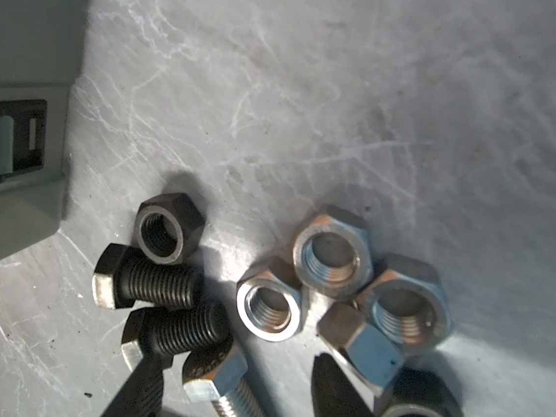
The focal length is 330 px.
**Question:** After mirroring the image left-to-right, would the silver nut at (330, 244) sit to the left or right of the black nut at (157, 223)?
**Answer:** left

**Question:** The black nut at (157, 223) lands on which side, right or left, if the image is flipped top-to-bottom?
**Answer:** left

